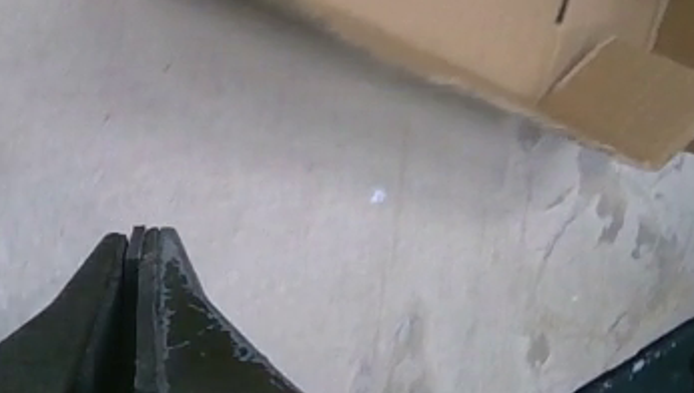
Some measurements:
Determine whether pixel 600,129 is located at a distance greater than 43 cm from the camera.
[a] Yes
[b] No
[b] No
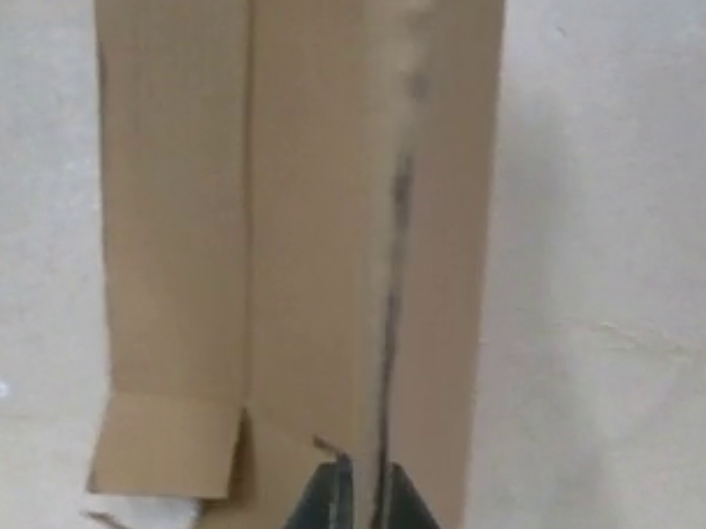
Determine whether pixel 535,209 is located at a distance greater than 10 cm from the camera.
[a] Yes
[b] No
[a] Yes
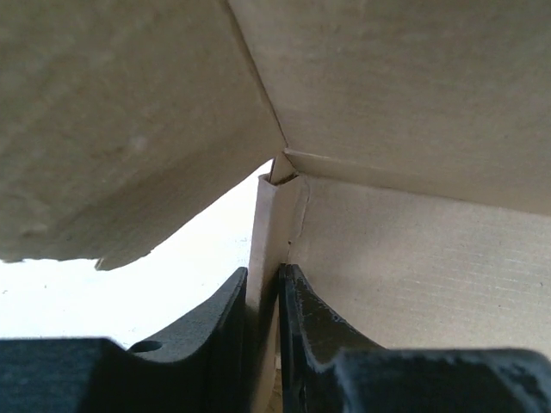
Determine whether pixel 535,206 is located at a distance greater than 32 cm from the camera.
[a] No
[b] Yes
[a] No
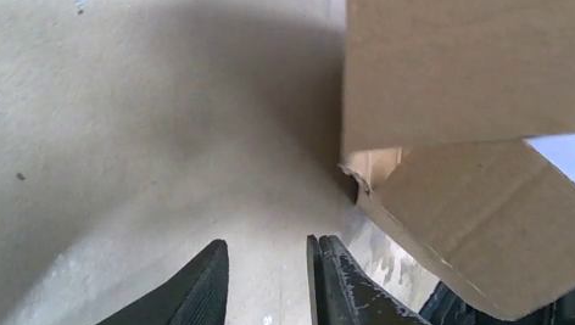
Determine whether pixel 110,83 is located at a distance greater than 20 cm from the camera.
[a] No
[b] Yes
[a] No
